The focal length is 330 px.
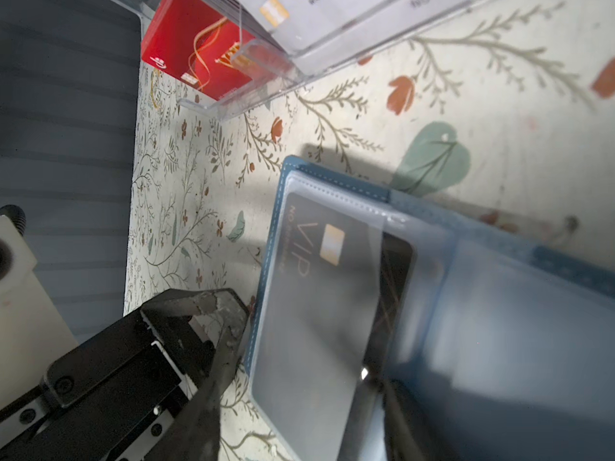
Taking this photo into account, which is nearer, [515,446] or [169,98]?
[515,446]

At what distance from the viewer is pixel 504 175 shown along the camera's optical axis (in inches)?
3.12

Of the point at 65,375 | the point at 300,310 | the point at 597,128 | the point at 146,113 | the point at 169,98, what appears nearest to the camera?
the point at 597,128

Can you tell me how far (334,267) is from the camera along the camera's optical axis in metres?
0.11

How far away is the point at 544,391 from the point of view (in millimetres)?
68

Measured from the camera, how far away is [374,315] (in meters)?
0.09

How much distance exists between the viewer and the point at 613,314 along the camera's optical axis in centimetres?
5.9

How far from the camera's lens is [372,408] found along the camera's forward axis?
9.6cm

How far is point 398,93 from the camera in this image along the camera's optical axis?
10.5 cm

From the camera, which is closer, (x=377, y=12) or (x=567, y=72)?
(x=567, y=72)

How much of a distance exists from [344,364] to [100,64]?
2.081 ft

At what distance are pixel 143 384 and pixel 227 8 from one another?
0.591 ft

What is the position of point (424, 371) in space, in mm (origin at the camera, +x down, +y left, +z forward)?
(34, -30, 86)

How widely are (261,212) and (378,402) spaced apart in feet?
0.36

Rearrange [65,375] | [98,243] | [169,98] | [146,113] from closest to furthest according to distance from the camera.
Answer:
[65,375]
[169,98]
[146,113]
[98,243]

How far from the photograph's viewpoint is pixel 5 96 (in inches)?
18.55

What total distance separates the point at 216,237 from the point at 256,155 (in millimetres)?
74

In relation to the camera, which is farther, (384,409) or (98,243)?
(98,243)

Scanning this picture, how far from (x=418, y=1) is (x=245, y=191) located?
0.432ft

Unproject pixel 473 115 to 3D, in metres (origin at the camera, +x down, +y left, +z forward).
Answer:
(-0.029, -0.044, 0.085)

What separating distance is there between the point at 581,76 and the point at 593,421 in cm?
6.3

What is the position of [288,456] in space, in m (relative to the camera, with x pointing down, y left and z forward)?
(0.096, 0.009, 0.153)

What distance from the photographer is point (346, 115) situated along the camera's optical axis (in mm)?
125
